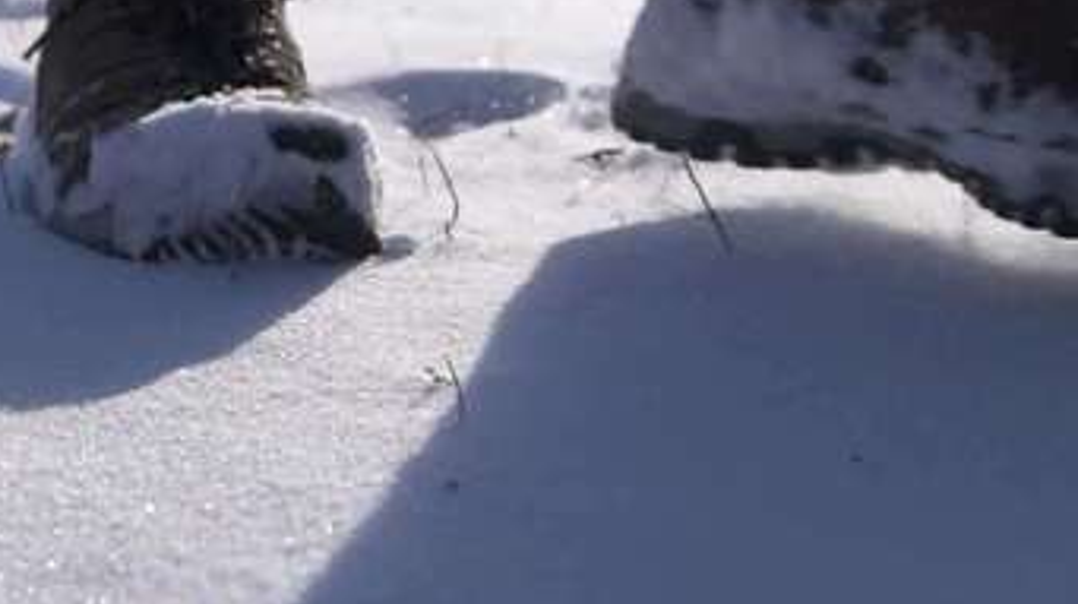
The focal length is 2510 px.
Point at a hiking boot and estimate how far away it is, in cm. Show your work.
Location: (191, 124)
Edges: (36, 45), (377, 235)
Apparent size = sqrt((377 - 36)^2 + (235 - 45)^2) = 390 px
True size ≈ 13.9 cm
Depth = focal length * true size / apparent size = 2510 * 13.9 / 390 = 89.5 cm
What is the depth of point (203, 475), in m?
0.696
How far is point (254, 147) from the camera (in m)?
0.854
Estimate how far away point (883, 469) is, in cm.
69.0
